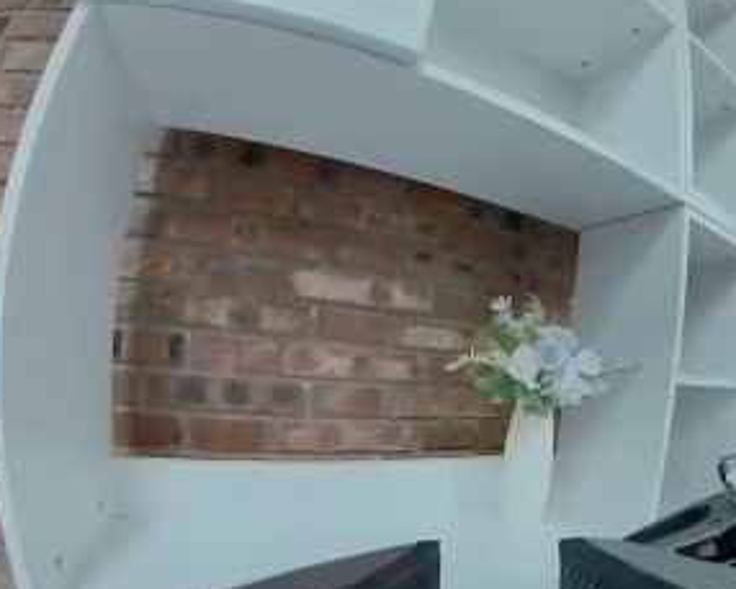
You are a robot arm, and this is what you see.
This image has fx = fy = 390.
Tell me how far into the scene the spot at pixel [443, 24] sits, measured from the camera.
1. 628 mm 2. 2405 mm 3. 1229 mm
1. 628 mm
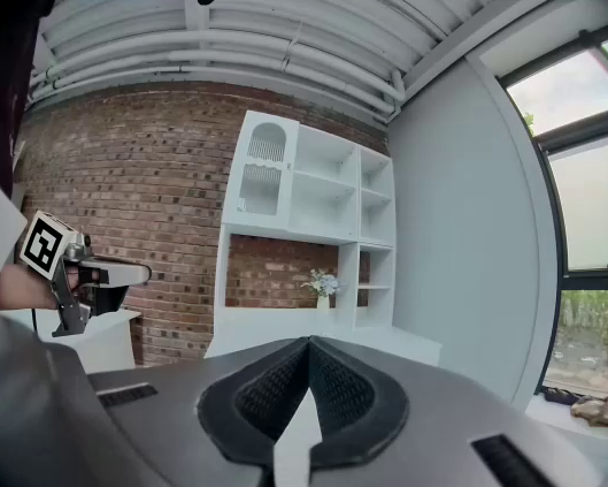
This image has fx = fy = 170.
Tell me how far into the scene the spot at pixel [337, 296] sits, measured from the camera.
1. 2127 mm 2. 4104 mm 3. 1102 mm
3. 1102 mm
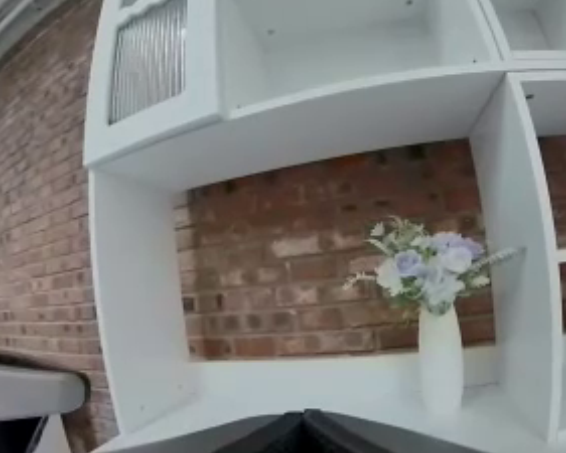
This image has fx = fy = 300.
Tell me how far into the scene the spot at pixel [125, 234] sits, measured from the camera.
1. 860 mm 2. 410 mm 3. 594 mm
3. 594 mm
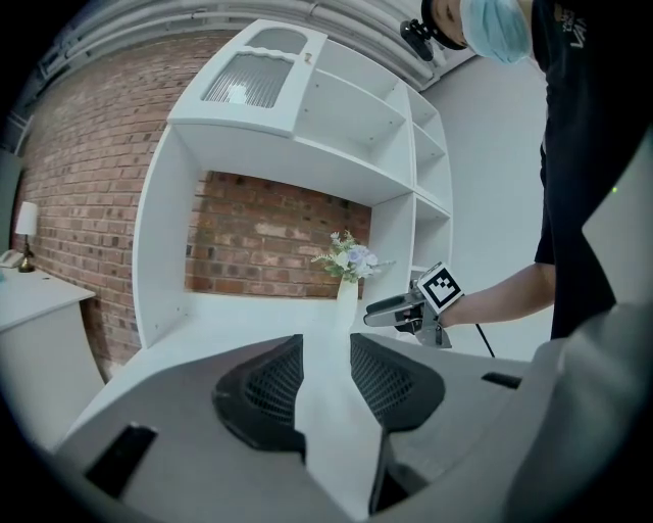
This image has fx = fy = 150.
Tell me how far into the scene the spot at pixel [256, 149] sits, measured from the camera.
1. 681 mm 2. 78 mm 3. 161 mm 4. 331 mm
4. 331 mm
